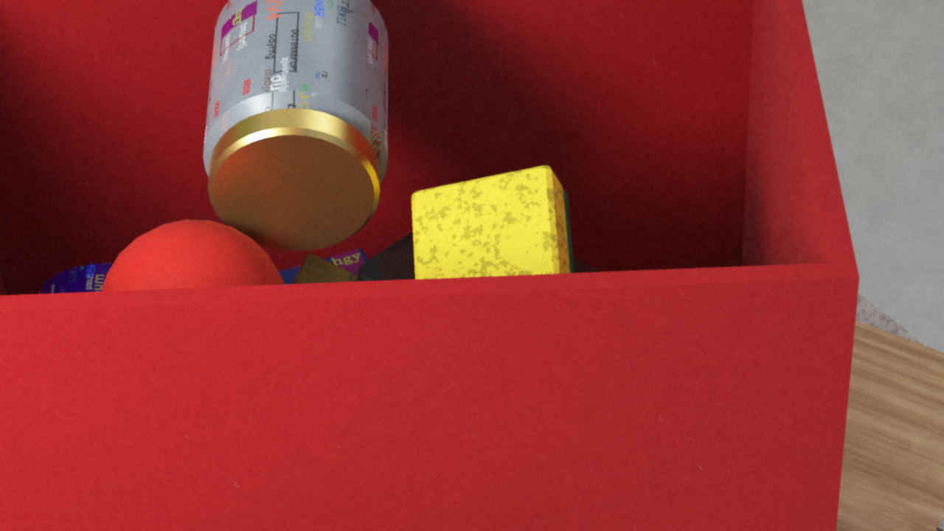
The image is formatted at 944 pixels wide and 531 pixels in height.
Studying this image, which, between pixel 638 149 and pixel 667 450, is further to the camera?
pixel 638 149

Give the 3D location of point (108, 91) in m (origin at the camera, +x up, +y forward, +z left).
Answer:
(0.080, 1.002, 0.167)

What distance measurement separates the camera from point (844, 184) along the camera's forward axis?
2.60 m

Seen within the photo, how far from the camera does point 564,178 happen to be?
1.04 m

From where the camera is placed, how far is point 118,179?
3.401 ft

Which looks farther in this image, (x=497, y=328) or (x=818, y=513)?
(x=818, y=513)

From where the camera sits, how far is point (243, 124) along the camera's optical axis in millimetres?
847

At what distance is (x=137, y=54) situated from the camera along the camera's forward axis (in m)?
0.99

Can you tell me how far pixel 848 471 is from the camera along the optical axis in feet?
3.19

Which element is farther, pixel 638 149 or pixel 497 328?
pixel 638 149

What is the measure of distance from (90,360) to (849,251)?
26.7 centimetres

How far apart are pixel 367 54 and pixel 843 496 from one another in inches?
11.35

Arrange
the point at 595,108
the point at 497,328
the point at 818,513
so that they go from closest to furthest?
the point at 497,328, the point at 818,513, the point at 595,108

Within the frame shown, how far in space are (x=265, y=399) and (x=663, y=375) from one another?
0.14 meters

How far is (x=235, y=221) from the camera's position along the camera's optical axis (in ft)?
2.86

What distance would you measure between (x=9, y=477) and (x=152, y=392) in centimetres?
7.1

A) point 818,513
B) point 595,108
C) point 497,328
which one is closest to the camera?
point 497,328

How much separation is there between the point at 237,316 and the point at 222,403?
4.3cm

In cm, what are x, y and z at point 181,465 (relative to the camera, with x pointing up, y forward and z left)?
(-7.3, 80.2, 10.7)

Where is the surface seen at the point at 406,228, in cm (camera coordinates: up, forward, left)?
(1.8, 105.8, 3.2)

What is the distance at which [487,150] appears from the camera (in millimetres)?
1026

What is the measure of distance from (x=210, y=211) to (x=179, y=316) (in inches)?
11.87

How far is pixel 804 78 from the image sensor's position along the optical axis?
82.8cm
